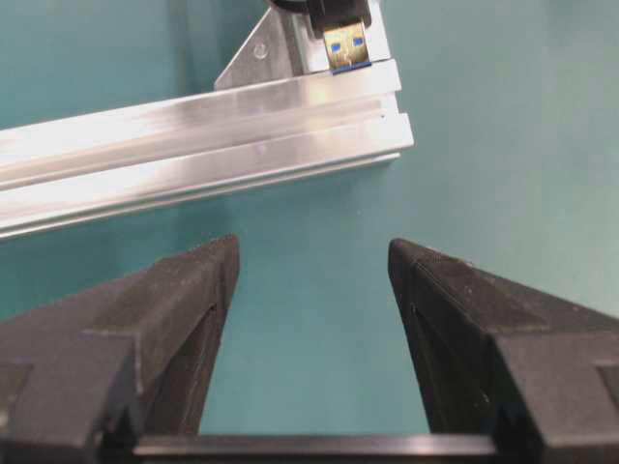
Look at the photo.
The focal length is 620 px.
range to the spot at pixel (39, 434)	0.078 metres
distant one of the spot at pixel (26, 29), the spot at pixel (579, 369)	The spot at pixel (26, 29)
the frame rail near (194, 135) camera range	0.200 metres
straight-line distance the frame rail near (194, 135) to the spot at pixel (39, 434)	0.134 metres
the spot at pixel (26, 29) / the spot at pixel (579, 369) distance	0.218 metres
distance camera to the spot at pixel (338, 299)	0.227 metres
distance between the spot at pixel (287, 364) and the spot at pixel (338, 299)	0.030 metres
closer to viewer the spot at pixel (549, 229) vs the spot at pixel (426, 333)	The spot at pixel (426, 333)
